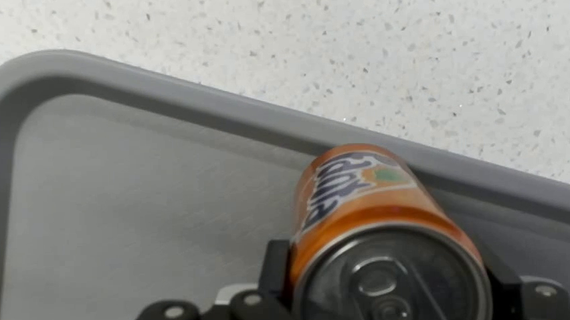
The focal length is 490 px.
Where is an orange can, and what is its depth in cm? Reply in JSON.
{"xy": [387, 275], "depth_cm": 13.9}
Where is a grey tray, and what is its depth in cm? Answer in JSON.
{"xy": [128, 168], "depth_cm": 24.7}
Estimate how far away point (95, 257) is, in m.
0.26
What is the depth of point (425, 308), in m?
0.14
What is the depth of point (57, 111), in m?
0.24
